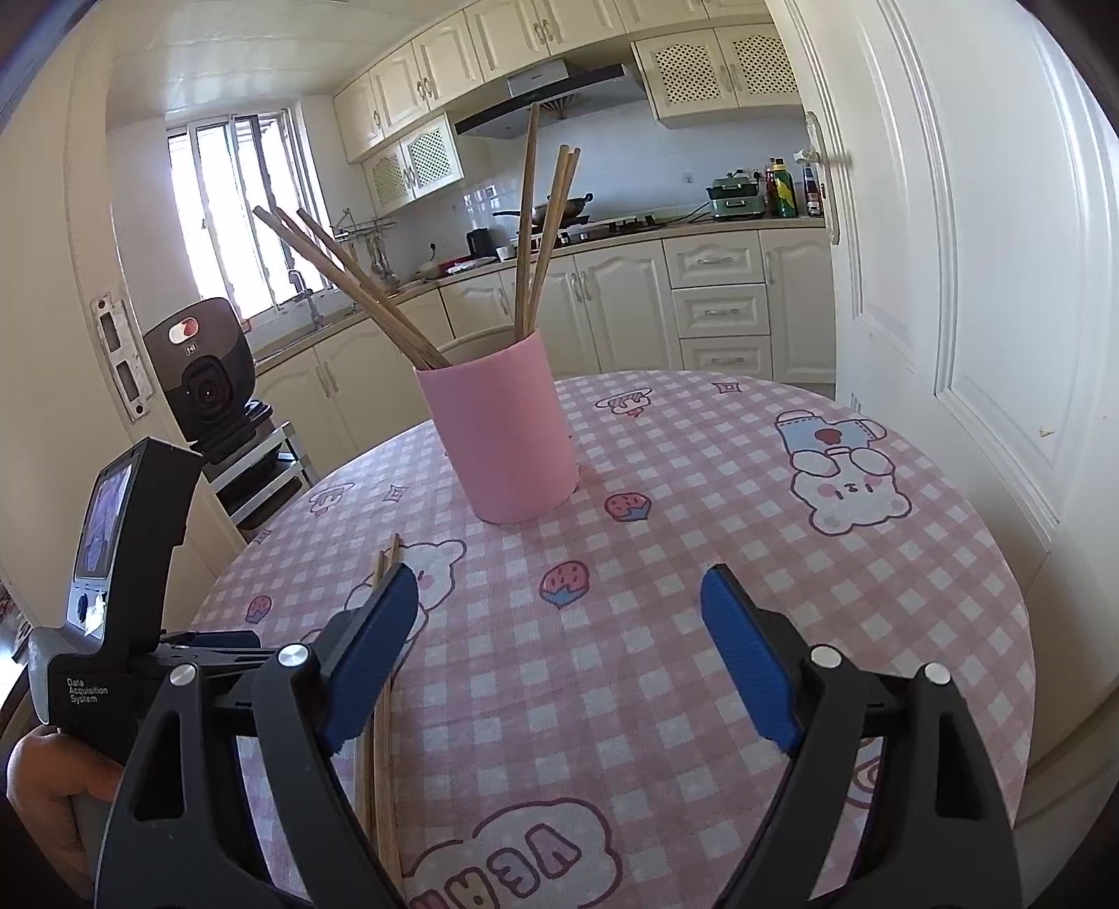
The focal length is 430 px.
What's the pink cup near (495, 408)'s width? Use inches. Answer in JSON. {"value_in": 3.0}
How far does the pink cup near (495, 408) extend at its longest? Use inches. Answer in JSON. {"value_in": 5.2}
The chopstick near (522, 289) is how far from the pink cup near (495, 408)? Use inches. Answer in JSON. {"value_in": 2.7}
